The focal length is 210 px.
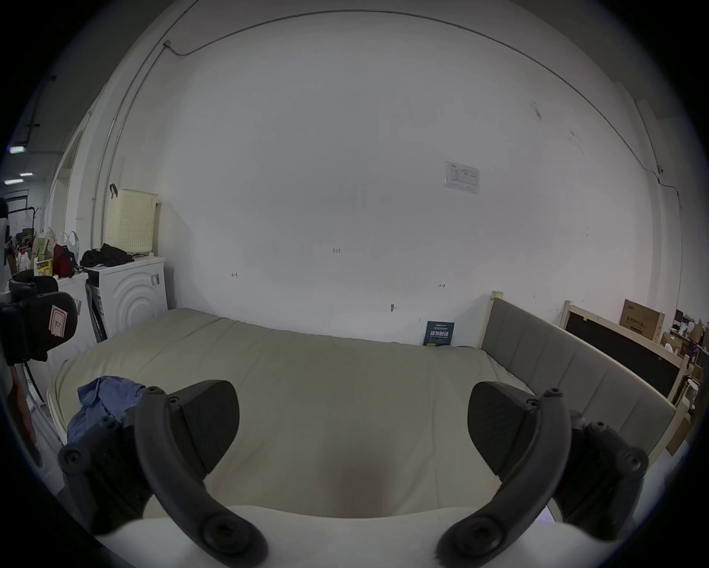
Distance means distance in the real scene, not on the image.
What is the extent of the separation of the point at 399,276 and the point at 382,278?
0.096 metres

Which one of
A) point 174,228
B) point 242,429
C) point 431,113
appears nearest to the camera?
point 242,429

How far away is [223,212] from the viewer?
3.625 ft

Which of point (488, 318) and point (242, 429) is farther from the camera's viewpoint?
point (488, 318)

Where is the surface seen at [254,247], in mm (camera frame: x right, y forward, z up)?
(-587, 1133, 218)

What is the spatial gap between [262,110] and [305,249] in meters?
1.010

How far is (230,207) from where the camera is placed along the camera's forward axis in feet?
3.603

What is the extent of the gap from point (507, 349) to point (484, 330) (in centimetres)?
28.4

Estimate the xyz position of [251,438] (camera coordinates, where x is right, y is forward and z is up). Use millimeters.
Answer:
(-275, 416, -409)

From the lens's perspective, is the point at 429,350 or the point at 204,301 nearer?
the point at 429,350

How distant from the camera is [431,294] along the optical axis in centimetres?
113.0

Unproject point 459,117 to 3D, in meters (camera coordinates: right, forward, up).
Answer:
(0.647, 0.921, 1.029)

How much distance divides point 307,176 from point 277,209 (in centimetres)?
25.2

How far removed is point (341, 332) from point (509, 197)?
4.352 feet

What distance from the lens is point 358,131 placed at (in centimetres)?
98.5

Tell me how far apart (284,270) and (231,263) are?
372 mm

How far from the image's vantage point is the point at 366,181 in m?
1.039

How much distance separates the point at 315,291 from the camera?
1.157 metres

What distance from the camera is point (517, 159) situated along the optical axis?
3.050 feet

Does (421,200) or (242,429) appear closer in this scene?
(242,429)

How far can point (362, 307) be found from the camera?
45.68 inches

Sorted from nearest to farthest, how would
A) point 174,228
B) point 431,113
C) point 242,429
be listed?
point 242,429, point 431,113, point 174,228

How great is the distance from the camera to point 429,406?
24.02 inches
